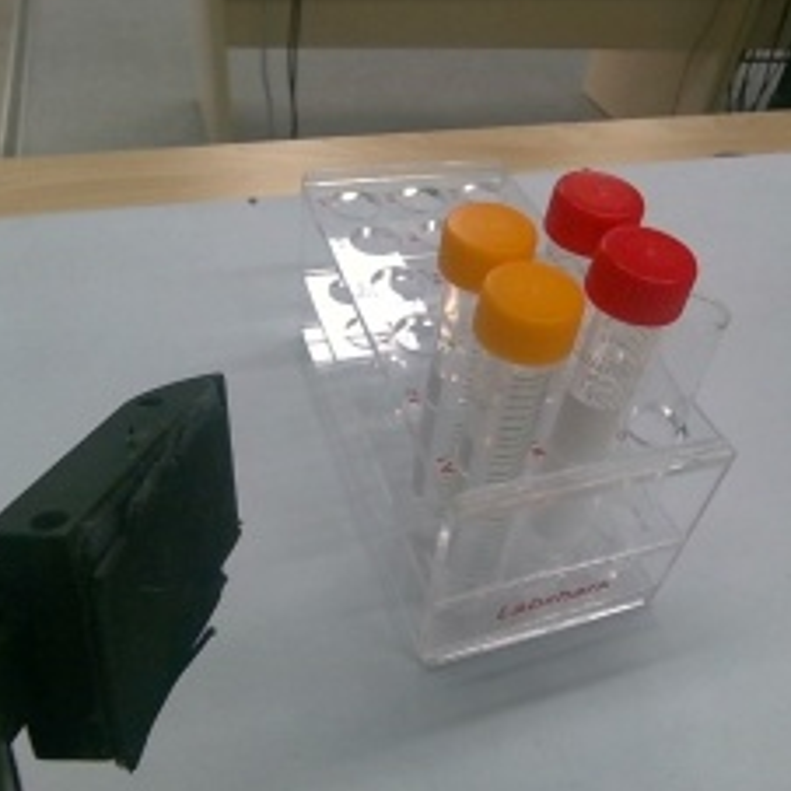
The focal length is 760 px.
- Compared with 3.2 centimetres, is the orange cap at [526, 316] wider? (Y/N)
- N
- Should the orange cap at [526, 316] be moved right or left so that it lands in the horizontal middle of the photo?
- left
